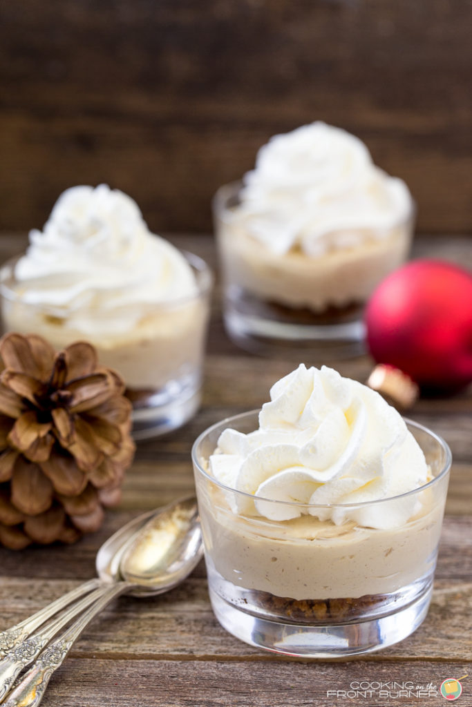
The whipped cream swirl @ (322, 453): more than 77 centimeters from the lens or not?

Nope.

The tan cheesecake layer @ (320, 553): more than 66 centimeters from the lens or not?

Nope.

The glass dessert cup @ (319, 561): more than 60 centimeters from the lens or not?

Nope.

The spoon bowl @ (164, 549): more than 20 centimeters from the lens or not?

Yep.

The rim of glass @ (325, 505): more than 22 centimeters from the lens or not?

Yep.

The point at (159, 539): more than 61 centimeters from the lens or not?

Nope.

